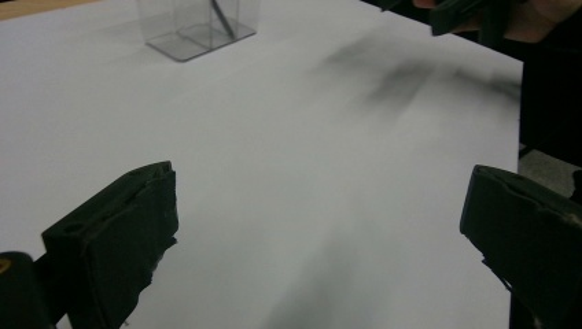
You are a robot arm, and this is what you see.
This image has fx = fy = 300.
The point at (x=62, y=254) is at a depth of 5.2cm.
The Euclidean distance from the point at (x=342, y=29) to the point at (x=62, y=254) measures 45.7cm.
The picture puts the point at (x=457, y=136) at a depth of 29.6cm.
